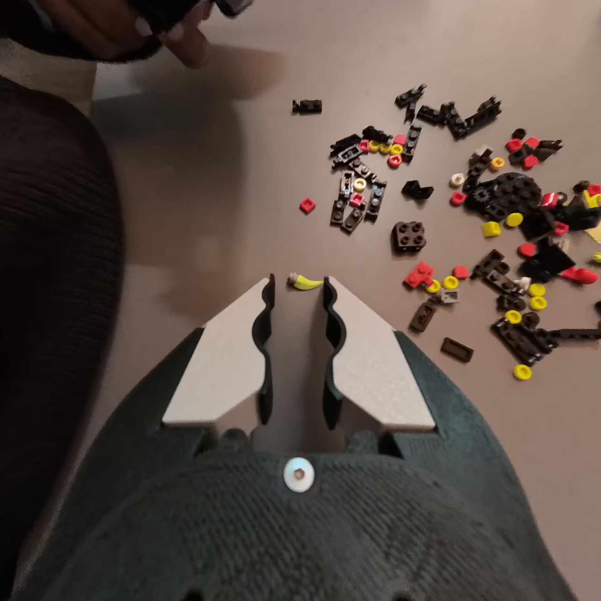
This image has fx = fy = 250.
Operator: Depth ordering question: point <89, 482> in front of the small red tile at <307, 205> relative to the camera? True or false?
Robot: true
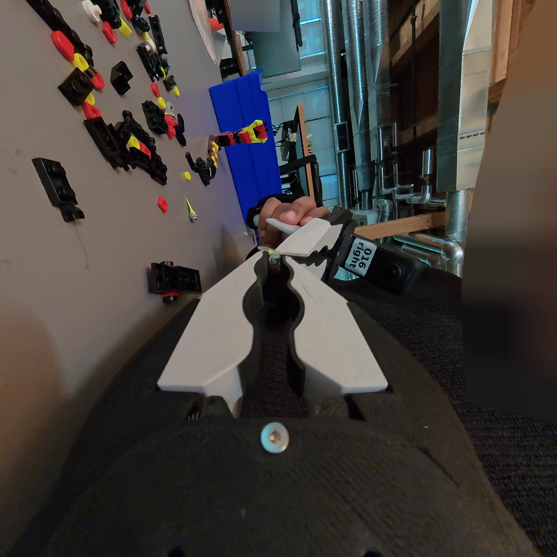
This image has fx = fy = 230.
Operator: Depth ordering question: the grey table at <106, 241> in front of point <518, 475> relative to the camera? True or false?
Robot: true
